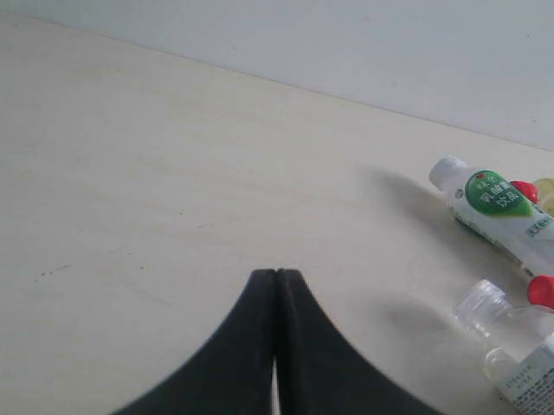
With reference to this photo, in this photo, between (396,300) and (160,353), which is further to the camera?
(396,300)

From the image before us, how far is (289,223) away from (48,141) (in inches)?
9.48

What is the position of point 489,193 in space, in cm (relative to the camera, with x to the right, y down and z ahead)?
(22.0, 0.5, 44.2)

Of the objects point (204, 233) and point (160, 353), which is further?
point (204, 233)

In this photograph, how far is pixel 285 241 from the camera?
1.250 feet

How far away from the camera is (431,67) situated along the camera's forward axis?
0.660m

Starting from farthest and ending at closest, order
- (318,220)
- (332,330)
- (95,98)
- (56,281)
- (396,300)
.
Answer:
(95,98)
(318,220)
(396,300)
(56,281)
(332,330)

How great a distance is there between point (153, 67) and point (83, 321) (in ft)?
1.349

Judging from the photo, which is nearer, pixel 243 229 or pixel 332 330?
pixel 332 330

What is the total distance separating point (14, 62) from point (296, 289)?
53.7cm

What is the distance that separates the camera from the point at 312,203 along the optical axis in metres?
0.438

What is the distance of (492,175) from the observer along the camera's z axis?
0.455 m

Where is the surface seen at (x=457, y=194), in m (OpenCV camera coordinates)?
(0.196, 0.007, 0.462)

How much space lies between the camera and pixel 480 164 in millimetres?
618

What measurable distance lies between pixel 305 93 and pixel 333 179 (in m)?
0.224

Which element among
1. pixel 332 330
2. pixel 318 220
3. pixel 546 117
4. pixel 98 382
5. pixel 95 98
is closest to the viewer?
pixel 332 330

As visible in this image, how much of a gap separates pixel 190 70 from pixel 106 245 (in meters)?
0.363

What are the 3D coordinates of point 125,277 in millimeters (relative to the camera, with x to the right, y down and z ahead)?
(-107, 64, 307)

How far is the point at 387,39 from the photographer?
635 mm

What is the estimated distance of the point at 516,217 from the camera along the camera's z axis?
424mm

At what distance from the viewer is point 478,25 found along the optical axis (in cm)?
62.0

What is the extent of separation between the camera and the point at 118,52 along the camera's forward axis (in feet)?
1.979

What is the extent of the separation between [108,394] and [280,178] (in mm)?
270
